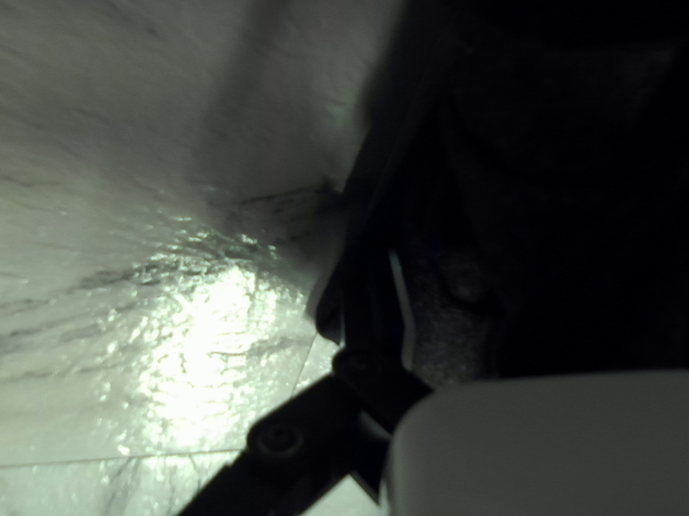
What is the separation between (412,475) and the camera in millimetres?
67

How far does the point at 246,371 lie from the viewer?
149 millimetres

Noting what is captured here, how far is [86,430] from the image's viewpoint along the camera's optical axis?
130mm

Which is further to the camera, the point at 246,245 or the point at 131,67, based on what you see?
the point at 246,245

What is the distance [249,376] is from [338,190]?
0.061m

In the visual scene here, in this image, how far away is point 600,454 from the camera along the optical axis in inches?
2.63

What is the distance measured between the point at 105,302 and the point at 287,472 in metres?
0.061

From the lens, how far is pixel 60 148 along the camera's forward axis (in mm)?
100

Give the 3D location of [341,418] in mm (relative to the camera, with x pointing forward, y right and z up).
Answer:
(96, -1, -30)

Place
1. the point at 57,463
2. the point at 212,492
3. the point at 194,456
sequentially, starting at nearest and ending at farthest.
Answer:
the point at 212,492 → the point at 57,463 → the point at 194,456

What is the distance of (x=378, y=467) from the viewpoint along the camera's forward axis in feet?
0.348

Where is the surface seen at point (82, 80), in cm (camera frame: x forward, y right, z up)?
(9.8, -5.0, 3.4)

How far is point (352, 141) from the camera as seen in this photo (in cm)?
13.5

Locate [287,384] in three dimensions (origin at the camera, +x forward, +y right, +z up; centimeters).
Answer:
(16.0, -1.8, -4.0)

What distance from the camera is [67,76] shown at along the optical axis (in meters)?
0.096

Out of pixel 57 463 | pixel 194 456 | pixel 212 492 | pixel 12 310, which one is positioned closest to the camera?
pixel 212 492

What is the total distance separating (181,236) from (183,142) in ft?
0.074

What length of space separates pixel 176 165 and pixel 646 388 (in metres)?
0.098

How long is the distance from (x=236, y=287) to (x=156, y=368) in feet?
0.098

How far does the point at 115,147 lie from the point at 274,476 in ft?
0.238

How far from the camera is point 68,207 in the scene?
106mm

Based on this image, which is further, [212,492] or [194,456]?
[194,456]

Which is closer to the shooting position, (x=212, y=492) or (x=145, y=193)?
(x=212, y=492)
